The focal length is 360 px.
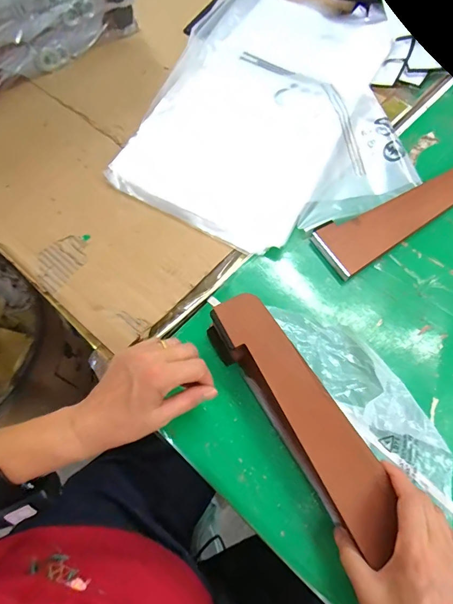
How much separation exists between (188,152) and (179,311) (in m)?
0.267

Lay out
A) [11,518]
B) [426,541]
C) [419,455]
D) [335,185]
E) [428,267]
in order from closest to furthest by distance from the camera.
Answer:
1. [426,541]
2. [11,518]
3. [419,455]
4. [428,267]
5. [335,185]

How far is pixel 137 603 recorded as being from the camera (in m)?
0.320

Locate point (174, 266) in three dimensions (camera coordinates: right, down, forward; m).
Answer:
(-0.068, -0.046, 0.482)

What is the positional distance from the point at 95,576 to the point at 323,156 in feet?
1.914

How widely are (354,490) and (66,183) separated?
53.1 centimetres

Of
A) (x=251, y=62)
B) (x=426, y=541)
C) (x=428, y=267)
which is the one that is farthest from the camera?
(x=251, y=62)

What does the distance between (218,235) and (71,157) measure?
258 mm

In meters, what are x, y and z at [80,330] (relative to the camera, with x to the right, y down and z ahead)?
(-0.181, 0.036, 0.456)

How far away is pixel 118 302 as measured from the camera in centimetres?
45.4

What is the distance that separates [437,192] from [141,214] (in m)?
0.418

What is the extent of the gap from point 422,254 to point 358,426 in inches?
10.09

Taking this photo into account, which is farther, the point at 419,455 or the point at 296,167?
the point at 296,167

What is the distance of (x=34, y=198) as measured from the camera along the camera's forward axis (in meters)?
0.520

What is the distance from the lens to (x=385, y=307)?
0.461m

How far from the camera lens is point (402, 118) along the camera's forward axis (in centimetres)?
59.4

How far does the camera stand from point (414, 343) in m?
0.441

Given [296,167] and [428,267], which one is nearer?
[428,267]

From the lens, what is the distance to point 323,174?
0.537m

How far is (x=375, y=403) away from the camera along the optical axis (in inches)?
15.70

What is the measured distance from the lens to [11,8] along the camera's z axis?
1.715ft

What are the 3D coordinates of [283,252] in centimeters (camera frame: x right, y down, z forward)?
(7.8, -6.6, 49.3)

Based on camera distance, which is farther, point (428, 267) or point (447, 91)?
point (447, 91)
